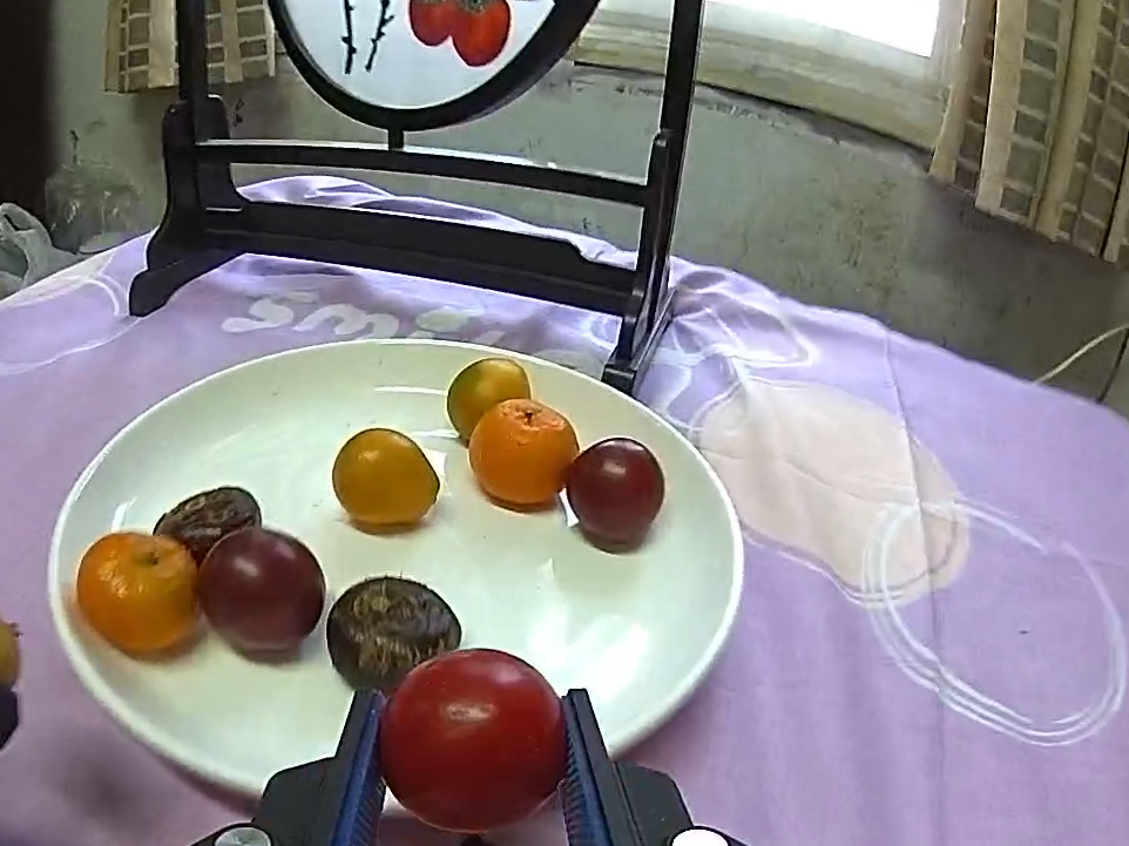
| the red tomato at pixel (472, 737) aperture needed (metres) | 0.028 |
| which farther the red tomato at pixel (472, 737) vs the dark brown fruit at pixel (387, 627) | dark brown fruit |
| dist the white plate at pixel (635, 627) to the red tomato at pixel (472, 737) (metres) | 0.160 |
